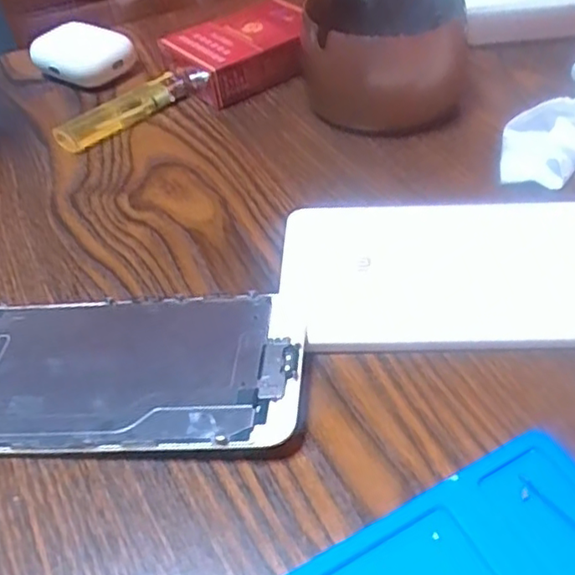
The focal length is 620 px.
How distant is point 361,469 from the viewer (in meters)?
0.193

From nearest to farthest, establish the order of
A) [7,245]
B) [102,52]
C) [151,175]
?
[7,245] → [151,175] → [102,52]

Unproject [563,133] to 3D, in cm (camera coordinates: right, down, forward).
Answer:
(13.4, -7.5, 29.6)

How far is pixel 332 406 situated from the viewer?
210 millimetres

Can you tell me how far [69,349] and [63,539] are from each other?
72mm

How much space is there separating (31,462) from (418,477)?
0.408 feet

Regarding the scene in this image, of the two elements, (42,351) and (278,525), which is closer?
(278,525)

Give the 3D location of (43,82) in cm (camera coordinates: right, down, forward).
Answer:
(-15.2, -12.9, 41.5)

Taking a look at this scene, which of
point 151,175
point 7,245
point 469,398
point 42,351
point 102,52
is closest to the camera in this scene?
point 469,398

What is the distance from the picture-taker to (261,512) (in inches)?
7.36

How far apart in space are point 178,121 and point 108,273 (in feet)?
0.422

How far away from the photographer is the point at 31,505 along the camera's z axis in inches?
7.79

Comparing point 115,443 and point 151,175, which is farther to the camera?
point 151,175

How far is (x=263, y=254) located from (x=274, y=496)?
0.110 meters

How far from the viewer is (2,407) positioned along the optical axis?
22.1 cm

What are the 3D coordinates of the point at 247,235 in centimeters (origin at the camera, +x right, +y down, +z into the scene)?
(-1.7, -2.3, 27.8)

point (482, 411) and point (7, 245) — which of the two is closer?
point (482, 411)

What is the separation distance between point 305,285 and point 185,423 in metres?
0.082

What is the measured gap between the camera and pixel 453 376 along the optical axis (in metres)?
0.214

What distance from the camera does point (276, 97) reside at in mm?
362

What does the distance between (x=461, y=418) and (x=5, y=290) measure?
0.629 feet

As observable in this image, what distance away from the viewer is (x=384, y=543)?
0.172 m

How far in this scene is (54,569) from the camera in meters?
0.182
